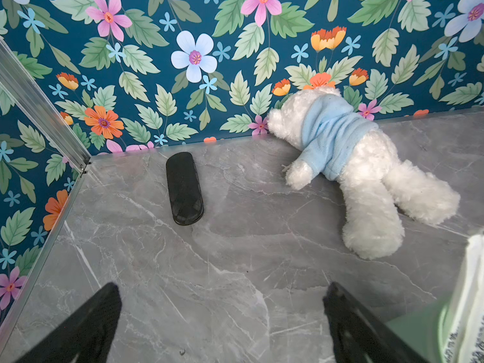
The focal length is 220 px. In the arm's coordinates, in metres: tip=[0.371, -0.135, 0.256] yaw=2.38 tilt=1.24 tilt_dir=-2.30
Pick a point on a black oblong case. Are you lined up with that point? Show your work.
Black oblong case: at (184, 188)
Where the gripper would land, going straight down: (247, 358)
Error right in the picture ≈ -0.099 m
Error up in the picture ≈ 0.229 m
Picture right, in the arm's axes = (cos(yaw), sin(yaw)) = (cos(2.38), sin(2.38)) = (-0.724, 0.690)
Picture up, in the arm's axes = (-sin(yaw), cos(yaw)) = (-0.690, -0.724)
Move = error right × picture right + error up × picture up = -0.099 × (-0.724, 0.690) + 0.229 × (-0.690, -0.724) = (-0.086, -0.234) m
Goal = tip + move = (0.371, -0.135) + (-0.086, -0.234) = (0.285, -0.369) m
Length of the move = √((-0.086)² + (-0.234)²) = 0.249 m
Lined up (within 0.02 m)? 0.249 ≥ 0.02, so no
